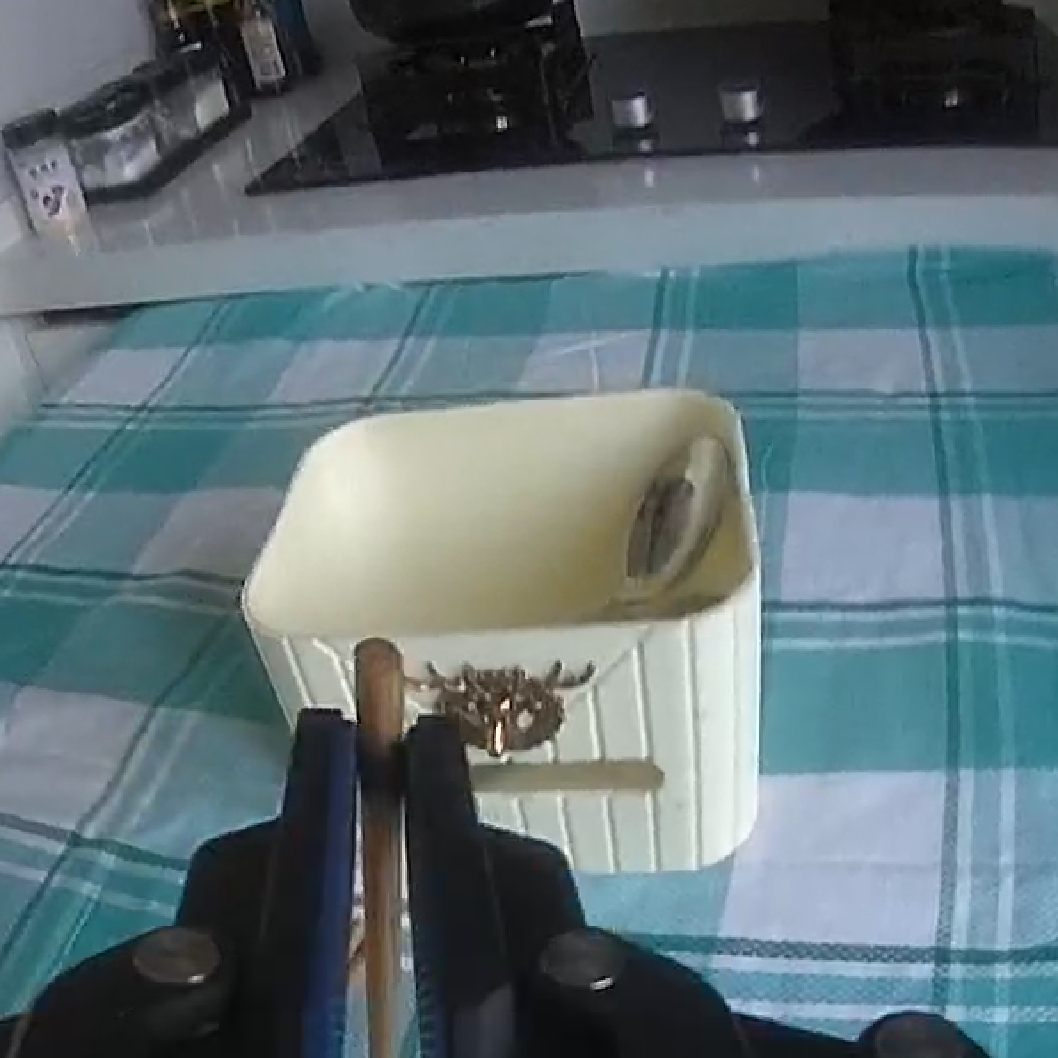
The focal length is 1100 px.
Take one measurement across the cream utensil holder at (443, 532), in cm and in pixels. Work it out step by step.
Physical size ≈ 15.3 cm
Edge pixels: (251, 630), (760, 630)
Size in the image = 760 − 251 = 509 px
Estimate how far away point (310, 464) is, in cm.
40.6
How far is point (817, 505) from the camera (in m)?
0.500
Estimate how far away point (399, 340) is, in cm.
74.6
